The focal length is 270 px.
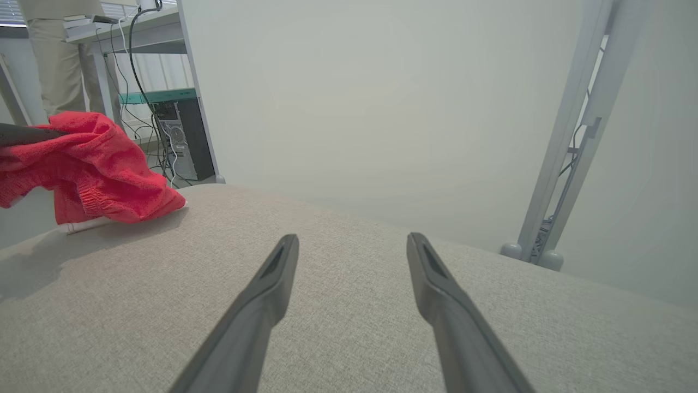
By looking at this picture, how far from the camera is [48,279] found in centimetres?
27.2

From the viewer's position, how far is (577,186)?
0.475 m

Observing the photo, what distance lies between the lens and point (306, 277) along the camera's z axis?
0.264 meters

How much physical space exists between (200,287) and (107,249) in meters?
0.172

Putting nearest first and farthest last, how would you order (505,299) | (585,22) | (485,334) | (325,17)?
(485,334) → (505,299) → (585,22) → (325,17)

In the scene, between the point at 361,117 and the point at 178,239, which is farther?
the point at 361,117

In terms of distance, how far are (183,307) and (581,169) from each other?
24.44 inches

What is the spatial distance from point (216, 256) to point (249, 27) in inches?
25.29

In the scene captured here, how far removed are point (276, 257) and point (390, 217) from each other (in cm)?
61.0

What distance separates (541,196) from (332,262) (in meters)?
0.453

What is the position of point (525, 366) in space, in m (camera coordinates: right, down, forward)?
(0.121, 0.101, 0.179)

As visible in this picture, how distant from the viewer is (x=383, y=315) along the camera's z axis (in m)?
0.220

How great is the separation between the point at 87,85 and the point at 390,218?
1.886 metres

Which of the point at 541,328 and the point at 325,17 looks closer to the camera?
the point at 541,328

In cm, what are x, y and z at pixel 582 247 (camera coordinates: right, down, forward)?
(45.2, 5.7, 50.8)

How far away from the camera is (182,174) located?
1489mm

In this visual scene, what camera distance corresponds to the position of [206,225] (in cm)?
36.7

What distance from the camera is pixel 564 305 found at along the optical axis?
0.780 ft

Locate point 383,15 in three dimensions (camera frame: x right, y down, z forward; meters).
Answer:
(0.067, -0.391, 0.511)

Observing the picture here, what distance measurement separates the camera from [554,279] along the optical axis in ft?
0.926

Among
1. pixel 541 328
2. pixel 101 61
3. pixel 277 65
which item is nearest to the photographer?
pixel 541 328

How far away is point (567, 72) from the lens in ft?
1.365
